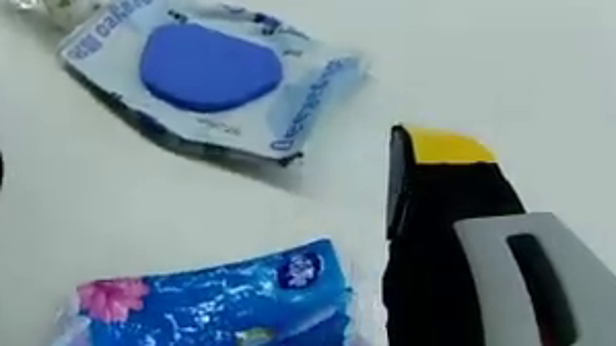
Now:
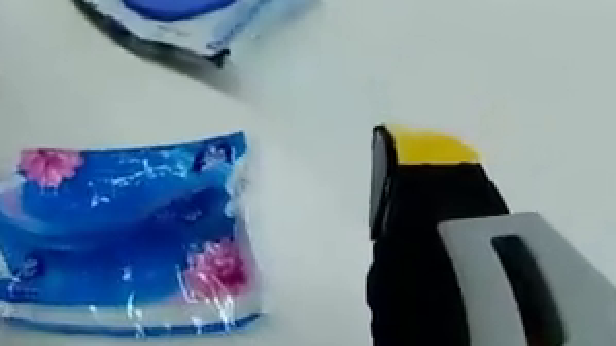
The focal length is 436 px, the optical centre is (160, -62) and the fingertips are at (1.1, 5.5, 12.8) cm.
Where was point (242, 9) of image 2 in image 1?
[292, 96]
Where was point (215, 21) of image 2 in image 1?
[263, 111]
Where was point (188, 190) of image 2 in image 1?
[281, 311]
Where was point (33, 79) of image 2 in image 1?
[58, 186]
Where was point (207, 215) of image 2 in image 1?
[308, 332]
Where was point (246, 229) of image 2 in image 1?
[360, 342]
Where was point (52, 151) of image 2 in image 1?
[110, 281]
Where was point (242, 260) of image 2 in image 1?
out of view
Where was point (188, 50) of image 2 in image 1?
[245, 151]
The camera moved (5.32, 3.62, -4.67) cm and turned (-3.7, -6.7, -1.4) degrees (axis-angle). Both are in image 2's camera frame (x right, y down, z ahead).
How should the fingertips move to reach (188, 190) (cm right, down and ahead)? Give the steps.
Same point in image 1: (281, 311)
Lens distortion: too large to triangulate
Depth by eye ~ 15.8 cm
Right of the camera ~ 1.1 cm
Down from the camera ~ 10.4 cm
From the fingertips = (right, down, depth) - fingertips = (1.1, 10.4, 15.8) - (1.1, 5.5, 12.8) = (0.0, 4.9, 3.0) cm
Would the fingertips close on that exact spot? no
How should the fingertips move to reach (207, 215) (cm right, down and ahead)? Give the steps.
Same point in image 1: (308, 332)
Lens distortion: too large to triangulate
Depth by eye ~ 16.1 cm
Right of the camera ~ 2.0 cm
Down from the camera ~ 12.0 cm
From the fingertips = (right, down, depth) - fingertips = (2.0, 12.0, 16.1) - (1.1, 5.5, 12.8) = (0.9, 6.5, 3.3) cm
Would the fingertips close on that exact spot? no
